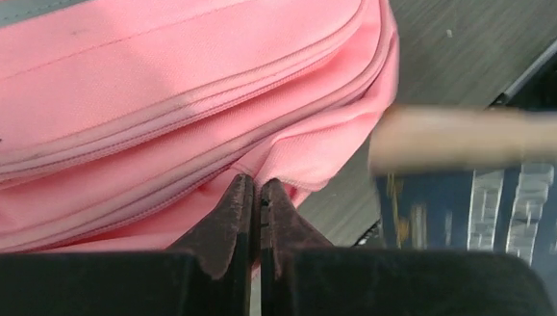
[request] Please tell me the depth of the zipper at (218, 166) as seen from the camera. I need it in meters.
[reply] 0.165
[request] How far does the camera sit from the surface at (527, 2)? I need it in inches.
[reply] 16.9
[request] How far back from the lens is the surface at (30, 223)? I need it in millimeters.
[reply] 151
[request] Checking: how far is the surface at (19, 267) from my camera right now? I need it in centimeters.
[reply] 3.3
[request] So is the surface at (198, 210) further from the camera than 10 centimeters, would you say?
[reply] yes
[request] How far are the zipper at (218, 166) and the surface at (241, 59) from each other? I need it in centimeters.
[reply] 4.4
